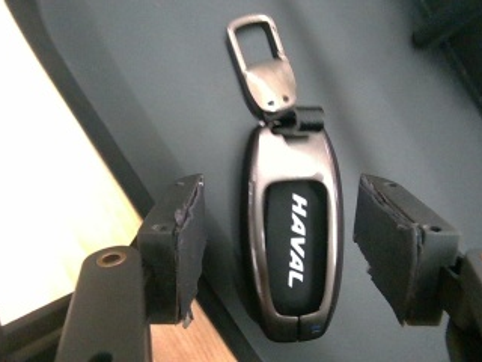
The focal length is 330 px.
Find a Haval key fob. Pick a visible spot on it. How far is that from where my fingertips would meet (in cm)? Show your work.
Where the fingertips would meet: pixel (278, 199), depth ≈ 11.2 cm
Haval key fob: pixel (294, 199), depth ≈ 11.8 cm
Forward = object depth - fingertip depth = 11.8 - 11.2 = 0.6 cm
Right of the fingertips ≈ 0.6 cm
Down from the fingertips ≈ 0.0 cm
Straight-line distance = sqrt(forward^2 + right^2 + down^2) = sqrt(0.6^2 + 0.6^2 + 0.0^2) = 0.8 cm
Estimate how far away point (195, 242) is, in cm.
8.4
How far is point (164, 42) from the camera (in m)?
0.140
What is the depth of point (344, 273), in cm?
14.7
